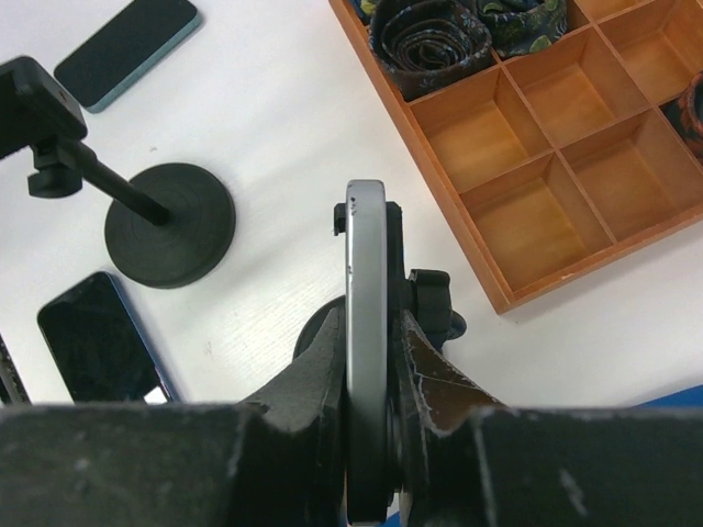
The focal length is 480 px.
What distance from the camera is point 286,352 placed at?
0.380 meters

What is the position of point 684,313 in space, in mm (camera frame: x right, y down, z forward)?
(255, 38, 346)

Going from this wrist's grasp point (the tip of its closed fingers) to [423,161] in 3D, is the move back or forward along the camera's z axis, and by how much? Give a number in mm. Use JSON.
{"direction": "forward", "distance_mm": 229}

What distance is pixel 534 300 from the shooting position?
0.364m

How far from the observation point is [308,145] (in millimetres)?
428

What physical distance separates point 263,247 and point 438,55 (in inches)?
8.67

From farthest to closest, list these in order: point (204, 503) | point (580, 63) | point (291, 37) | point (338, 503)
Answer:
point (291, 37), point (580, 63), point (338, 503), point (204, 503)

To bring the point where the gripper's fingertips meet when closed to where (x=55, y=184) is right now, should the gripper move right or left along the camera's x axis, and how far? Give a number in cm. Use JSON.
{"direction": "left", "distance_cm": 17.1}

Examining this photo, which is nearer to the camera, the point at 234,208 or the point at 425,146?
the point at 425,146

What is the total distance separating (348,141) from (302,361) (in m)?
0.349

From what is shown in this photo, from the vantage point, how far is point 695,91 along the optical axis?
0.317 metres

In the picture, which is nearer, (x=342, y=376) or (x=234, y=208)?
(x=342, y=376)

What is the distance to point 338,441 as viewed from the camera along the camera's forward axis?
3.31 inches

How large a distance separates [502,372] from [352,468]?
29.3 cm

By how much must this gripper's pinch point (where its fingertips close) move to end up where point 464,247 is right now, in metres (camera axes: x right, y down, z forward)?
(0.083, -0.030, 0.225)

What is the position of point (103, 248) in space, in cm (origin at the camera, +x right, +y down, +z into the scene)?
(-21.6, -1.3, 42.7)

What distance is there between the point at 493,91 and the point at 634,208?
15.1cm

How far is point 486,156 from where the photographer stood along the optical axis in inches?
15.69

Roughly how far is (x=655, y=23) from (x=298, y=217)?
13.83 inches

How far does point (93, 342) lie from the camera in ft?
1.298

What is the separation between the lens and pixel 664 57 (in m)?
0.401

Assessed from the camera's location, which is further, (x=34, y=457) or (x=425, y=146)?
(x=425, y=146)

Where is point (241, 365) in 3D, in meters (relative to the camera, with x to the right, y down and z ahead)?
(-0.087, 0.081, 0.382)

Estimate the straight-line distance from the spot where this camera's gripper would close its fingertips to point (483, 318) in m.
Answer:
0.239

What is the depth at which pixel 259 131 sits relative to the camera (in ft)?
1.438

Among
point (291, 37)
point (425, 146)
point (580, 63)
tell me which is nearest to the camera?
point (425, 146)

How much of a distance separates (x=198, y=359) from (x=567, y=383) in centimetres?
28.8
